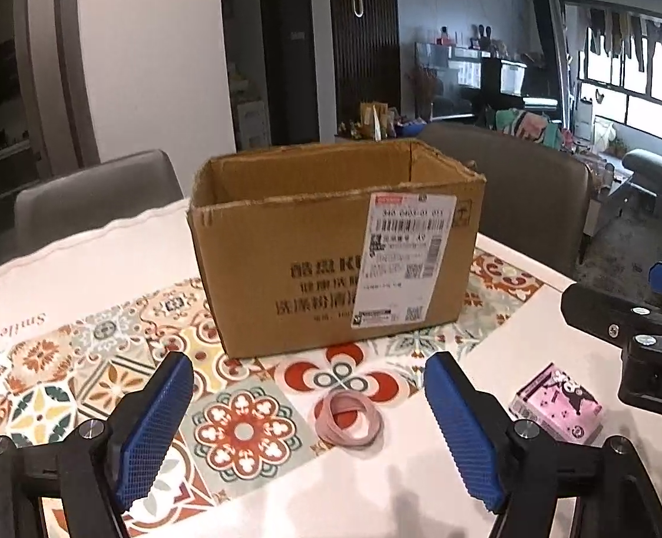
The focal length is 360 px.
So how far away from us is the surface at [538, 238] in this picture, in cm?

It's 48.9 cm away.

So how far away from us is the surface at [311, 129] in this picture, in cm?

It's 298.7 cm away.

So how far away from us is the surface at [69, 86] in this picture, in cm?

It's 95.8 cm away.

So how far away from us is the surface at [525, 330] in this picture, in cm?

It's 33.4 cm away.

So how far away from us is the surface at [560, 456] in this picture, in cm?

It's 6.6 cm away.

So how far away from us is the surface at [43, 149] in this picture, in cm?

It's 116.0 cm away.

